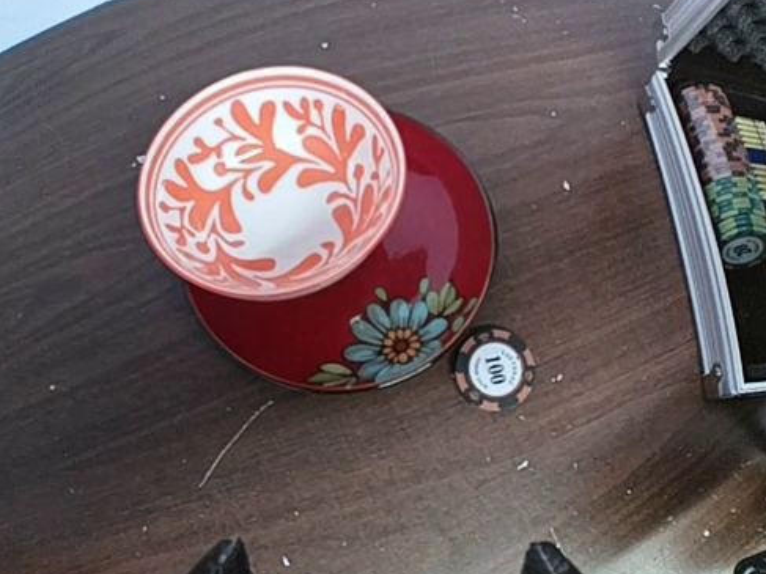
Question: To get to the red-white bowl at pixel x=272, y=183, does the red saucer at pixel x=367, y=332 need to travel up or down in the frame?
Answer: Up

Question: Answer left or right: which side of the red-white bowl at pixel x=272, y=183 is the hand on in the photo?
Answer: Right

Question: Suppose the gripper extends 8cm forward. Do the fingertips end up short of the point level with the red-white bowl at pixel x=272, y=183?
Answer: Yes

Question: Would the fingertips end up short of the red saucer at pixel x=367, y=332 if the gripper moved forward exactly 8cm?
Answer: Yes

